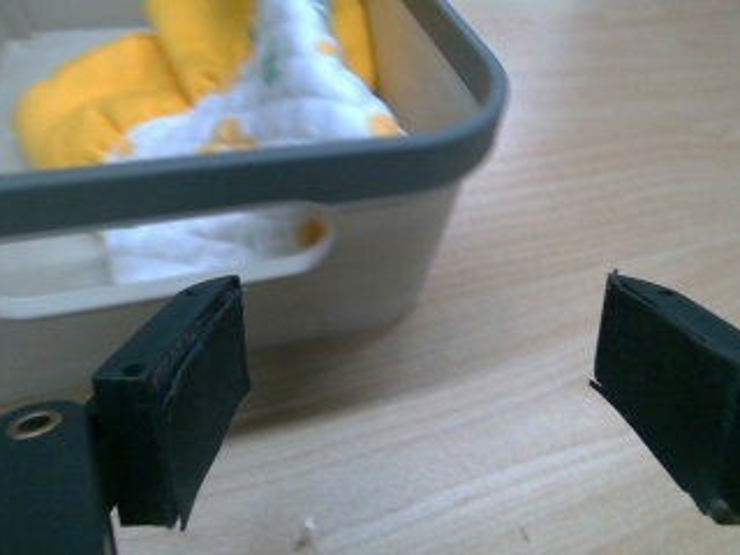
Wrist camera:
The camera is separated from pixel (x=708, y=72) by 35.3 centimeters.
Of pixel (x=274, y=241) and pixel (x=167, y=479), nearest the camera position is pixel (x=167, y=479).
The range from the camera to pixel (x=42, y=257) is 19.2 centimeters.
The camera is separated from pixel (x=100, y=352) by 14.2 centimeters.
